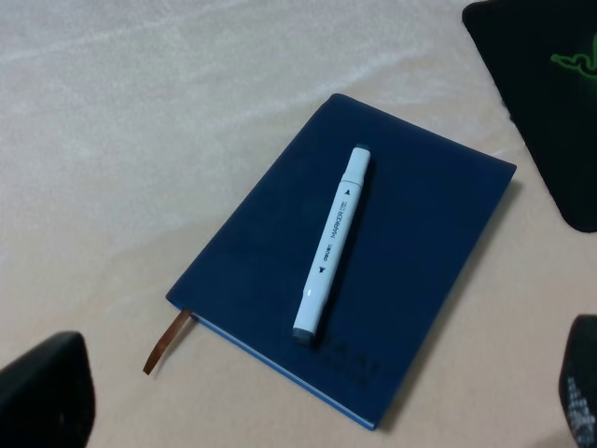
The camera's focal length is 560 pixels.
the white pen at (320, 279) grasp width (centimeters):
1.5
estimated width of the navy notebook at (432, 190) (centimeters):
14.9
the navy notebook at (432, 190) distance from viewpoint (centimeters):
39.6
point-to-point distance the navy notebook at (432, 190)–the white pen at (320, 279) (centimeters):
11.0
